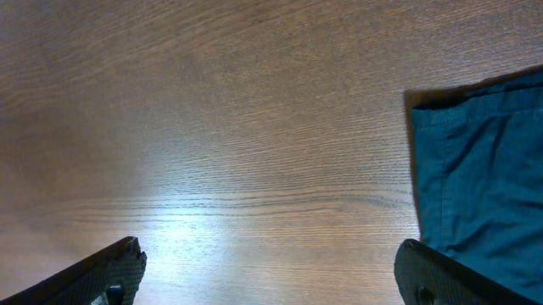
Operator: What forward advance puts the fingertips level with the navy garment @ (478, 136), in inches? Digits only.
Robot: 4.1
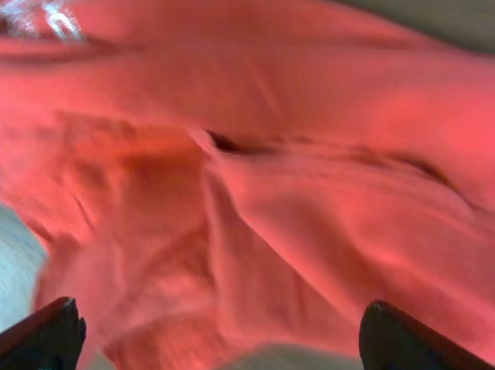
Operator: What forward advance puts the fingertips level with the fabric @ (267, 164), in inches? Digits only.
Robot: 4.1
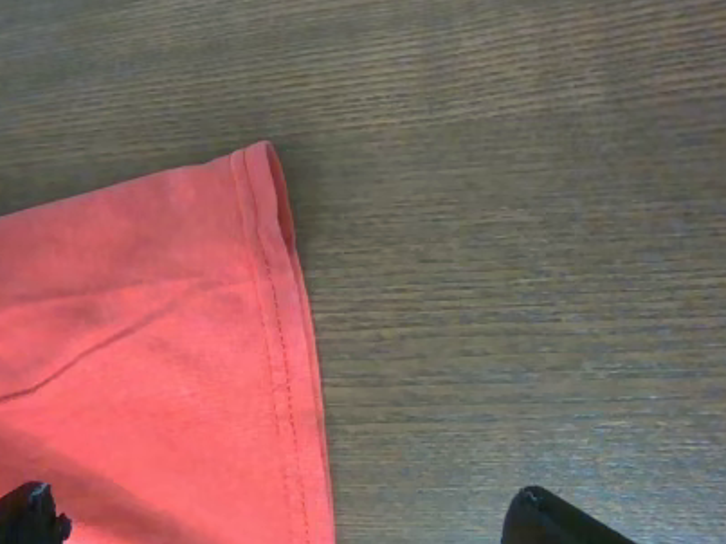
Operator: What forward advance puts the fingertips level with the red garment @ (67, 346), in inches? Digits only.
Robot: 4.6
